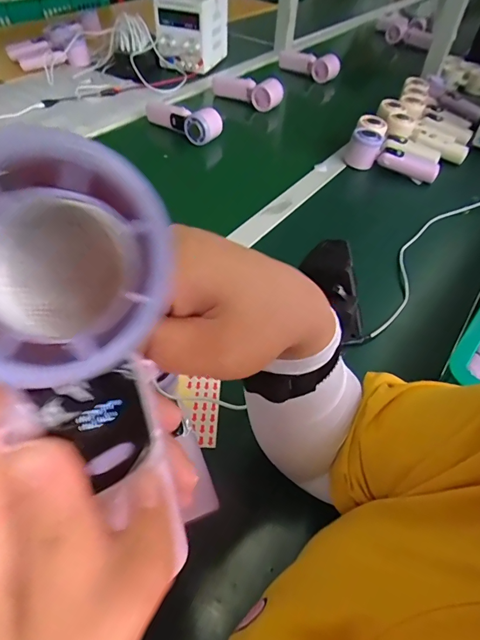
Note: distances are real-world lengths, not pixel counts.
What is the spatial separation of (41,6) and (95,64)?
545mm

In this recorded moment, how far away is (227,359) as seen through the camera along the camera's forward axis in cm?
15.3

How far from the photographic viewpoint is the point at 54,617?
3.97 inches

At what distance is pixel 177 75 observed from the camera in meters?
1.042

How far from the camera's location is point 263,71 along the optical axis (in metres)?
1.225

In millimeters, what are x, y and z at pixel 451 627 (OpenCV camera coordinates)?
(95, 138, 180)

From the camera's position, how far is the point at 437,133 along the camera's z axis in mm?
786

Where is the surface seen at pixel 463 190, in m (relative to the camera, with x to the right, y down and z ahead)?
(0.379, -0.220, 0.678)

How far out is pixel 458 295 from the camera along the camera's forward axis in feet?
2.120

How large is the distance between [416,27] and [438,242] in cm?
118.4

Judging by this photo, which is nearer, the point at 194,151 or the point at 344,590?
the point at 344,590

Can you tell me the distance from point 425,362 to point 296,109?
0.889 meters

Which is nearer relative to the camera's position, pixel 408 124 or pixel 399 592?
pixel 399 592

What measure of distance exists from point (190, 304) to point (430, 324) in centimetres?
62.9

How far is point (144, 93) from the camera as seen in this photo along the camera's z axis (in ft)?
2.909

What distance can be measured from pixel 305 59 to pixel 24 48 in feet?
2.341

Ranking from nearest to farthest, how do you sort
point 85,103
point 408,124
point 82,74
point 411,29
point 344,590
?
point 344,590, point 408,124, point 85,103, point 82,74, point 411,29

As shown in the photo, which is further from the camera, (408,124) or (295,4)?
(295,4)

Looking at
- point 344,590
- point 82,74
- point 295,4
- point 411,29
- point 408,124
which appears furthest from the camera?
point 411,29

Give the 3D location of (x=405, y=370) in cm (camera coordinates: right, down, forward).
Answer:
(29.4, 9.0, 70.9)

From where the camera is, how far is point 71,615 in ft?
0.330

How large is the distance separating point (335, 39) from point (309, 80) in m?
1.109

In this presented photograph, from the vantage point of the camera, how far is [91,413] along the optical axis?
0.116 meters
